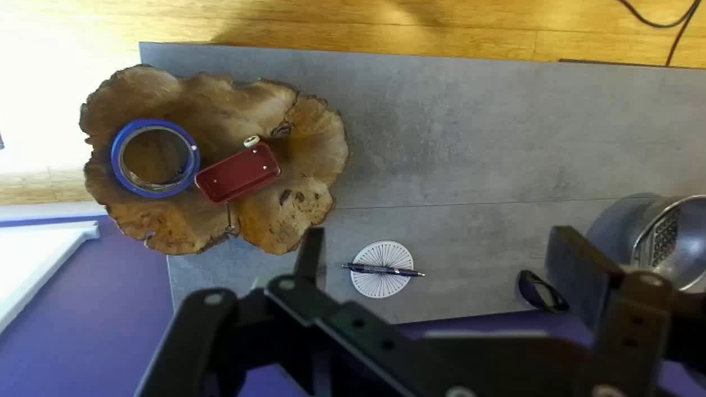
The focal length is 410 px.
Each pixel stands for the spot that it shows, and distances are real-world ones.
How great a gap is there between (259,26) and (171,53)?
81.6cm

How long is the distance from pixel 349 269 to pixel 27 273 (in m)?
0.77

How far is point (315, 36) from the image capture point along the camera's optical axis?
1.28 m

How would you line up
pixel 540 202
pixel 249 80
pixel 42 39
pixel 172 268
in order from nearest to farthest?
pixel 249 80, pixel 172 268, pixel 540 202, pixel 42 39

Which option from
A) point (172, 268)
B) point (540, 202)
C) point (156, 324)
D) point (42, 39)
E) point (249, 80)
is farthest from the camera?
point (42, 39)

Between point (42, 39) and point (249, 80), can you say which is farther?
point (42, 39)

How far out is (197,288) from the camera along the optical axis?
0.62 m

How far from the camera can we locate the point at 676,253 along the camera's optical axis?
736 millimetres

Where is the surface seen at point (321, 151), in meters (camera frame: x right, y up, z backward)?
(-0.041, 0.061, -0.542)

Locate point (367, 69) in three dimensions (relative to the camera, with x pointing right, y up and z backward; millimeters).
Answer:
(19, 174, -555)

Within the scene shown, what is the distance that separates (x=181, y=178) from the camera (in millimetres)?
527

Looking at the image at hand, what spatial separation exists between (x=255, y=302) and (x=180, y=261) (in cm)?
53.4

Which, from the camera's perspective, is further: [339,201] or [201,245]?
[339,201]

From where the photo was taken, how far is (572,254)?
14.0 cm

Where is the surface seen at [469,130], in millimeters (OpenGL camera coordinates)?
(174, 102, -615)

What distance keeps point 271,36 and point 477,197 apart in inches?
35.24

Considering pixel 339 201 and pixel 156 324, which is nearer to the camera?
pixel 339 201

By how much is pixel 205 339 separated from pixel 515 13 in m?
1.54

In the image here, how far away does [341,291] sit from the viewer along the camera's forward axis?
668 millimetres

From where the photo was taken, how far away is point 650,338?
0.282ft

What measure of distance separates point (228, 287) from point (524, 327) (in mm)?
525

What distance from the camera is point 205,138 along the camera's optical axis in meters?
0.53

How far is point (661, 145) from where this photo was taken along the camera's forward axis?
0.70 meters
